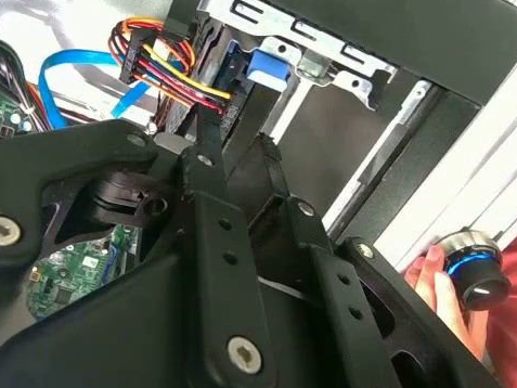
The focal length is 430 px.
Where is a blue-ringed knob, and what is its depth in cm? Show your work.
Location: (473, 269)
Edges: (459, 231), (492, 308)
Size in the image = sqrt((492 - 459)^2 + (308 - 231)^2) = 84 px
Real size ≈ 7.7 cm
Distance from the camera = focal length * real size / size in the image = 430 * 7.7 / 84 = 39.4 cm
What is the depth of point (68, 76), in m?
0.337
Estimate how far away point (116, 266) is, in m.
0.378
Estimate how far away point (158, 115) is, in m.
0.278
